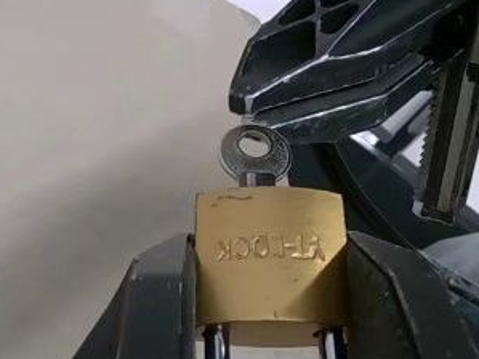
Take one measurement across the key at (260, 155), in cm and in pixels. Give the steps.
Real size ≈ 1.2 cm
Edge pixels: (221, 155), (290, 155)
Apparent size = 290 - 221 = 69 px
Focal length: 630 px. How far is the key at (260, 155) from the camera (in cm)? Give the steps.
Depth = focal length · real size / apparent size = 630 · 1.2 / 69 = 11.0 cm
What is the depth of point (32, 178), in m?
0.316
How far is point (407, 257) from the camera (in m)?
0.089
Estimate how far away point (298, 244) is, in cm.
9.9
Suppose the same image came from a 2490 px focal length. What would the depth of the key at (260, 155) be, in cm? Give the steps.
Depth = focal length · real size / apparent size = 2490 · 1.2 / 69 = 43.3 cm
